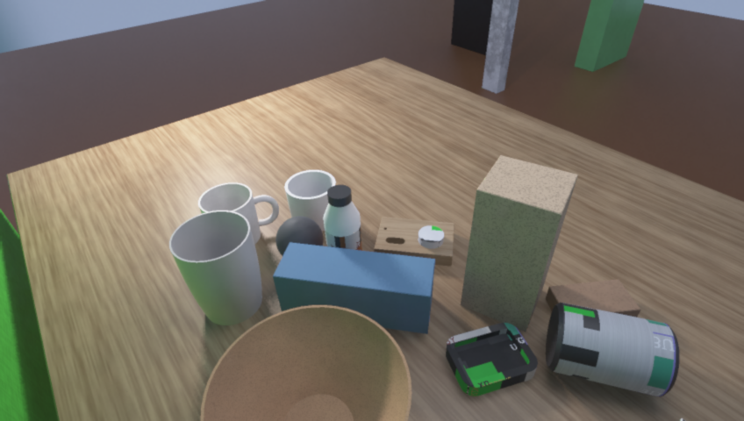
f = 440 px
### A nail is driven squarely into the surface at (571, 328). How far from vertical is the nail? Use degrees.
22 degrees

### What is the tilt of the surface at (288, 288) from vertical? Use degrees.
0 degrees

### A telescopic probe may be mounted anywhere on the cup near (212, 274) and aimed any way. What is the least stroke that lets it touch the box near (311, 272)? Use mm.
25 mm

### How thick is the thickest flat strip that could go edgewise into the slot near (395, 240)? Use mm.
13 mm

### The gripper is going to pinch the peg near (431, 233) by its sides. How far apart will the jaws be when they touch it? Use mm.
36 mm

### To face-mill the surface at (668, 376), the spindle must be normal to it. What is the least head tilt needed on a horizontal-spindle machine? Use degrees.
27 degrees

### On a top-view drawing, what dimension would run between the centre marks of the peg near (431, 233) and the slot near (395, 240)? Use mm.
51 mm

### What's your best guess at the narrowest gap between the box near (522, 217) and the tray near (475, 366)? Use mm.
11 mm

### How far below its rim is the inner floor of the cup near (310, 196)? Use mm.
62 mm

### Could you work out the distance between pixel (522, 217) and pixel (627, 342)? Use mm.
159 mm

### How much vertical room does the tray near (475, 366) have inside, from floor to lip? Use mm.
9 mm

